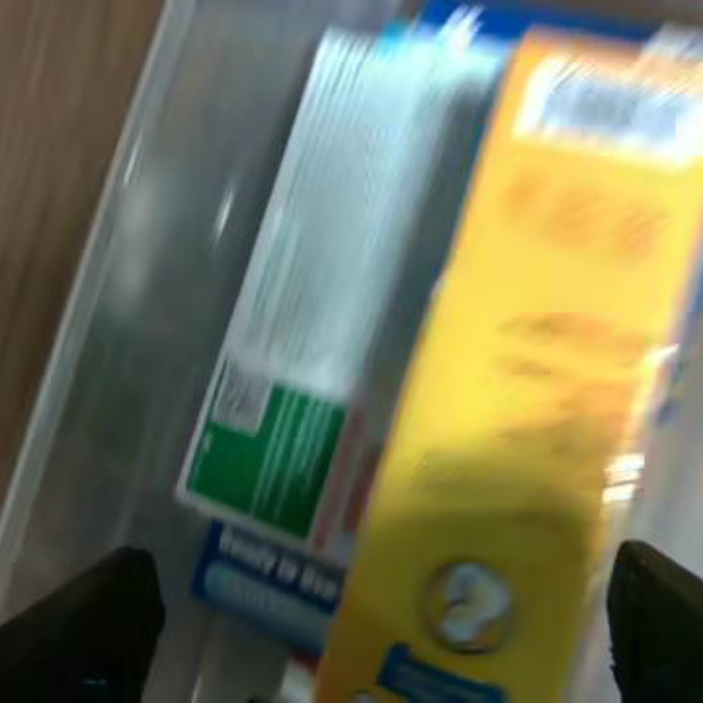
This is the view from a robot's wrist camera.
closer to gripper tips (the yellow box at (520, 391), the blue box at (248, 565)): the yellow box
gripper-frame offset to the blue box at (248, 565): 3.3 cm left, 6.1 cm down and 6.4 cm forward
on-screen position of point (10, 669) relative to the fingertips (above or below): below
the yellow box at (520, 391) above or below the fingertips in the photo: above
